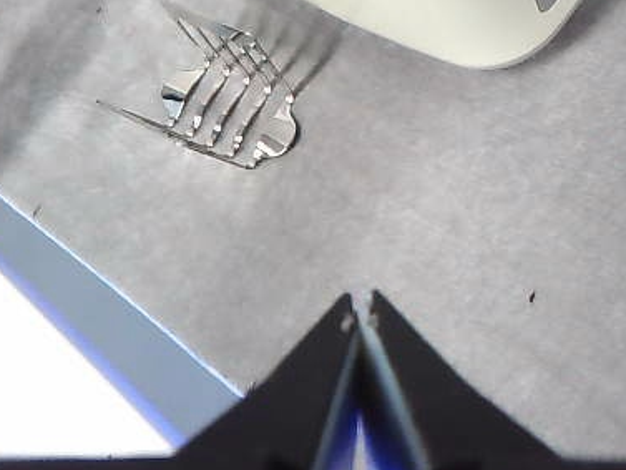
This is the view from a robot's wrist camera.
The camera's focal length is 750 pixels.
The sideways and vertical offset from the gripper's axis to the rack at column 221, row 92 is 9.1 cm to the left and 5.8 cm down.
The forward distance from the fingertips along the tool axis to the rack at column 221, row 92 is 36.5 cm.
